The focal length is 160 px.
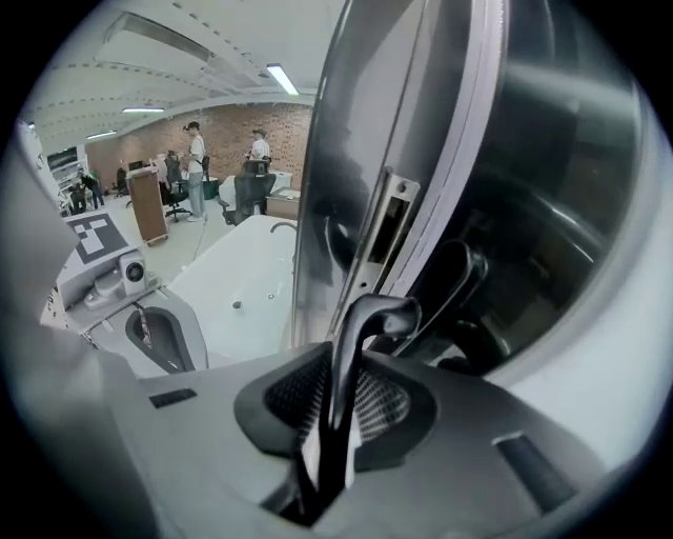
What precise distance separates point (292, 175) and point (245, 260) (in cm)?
324.1

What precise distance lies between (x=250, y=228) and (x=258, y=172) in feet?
2.075

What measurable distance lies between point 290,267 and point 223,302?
0.664 m

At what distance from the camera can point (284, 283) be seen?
132.7cm

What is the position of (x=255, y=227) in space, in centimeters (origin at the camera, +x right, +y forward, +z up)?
(-85.2, 146.8, 39.5)

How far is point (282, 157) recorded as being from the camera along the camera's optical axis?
3.354 meters

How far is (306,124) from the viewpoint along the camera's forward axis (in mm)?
2878

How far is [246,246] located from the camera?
4.406 ft

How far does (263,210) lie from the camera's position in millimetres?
1830

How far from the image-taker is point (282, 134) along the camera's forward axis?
3025 mm

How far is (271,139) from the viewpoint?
3.100 meters

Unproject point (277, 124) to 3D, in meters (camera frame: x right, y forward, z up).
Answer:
(-1.487, 2.884, 3.422)

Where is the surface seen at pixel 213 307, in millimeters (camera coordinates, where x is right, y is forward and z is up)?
(-897, 940, -296)

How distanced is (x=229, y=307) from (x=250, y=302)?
164 mm

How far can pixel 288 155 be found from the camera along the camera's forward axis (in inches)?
130.69

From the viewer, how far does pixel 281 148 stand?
3.234 meters
